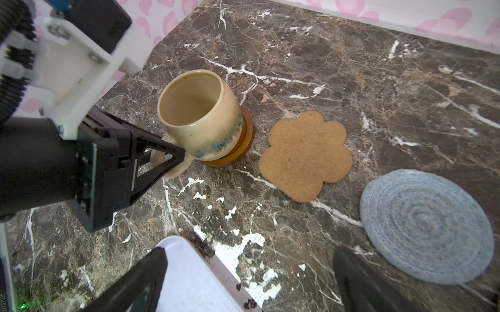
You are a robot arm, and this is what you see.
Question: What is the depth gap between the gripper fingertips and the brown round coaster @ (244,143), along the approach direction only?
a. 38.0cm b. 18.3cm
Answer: b.

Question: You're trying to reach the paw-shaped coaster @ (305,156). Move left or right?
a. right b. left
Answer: a.

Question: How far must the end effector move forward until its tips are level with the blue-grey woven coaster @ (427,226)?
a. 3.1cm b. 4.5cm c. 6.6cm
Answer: c.

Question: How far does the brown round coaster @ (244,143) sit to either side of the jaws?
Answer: Left 0.3cm

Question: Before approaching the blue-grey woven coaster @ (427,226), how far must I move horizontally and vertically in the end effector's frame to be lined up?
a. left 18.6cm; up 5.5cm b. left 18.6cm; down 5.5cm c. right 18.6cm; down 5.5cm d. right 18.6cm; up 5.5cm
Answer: c.

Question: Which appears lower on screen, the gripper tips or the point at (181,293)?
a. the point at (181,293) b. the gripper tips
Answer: a.

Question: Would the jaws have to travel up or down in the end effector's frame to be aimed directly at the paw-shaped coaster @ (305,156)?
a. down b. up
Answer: a.

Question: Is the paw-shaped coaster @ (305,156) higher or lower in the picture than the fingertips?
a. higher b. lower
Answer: a.

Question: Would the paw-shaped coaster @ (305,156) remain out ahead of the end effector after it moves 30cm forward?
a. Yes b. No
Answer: b.

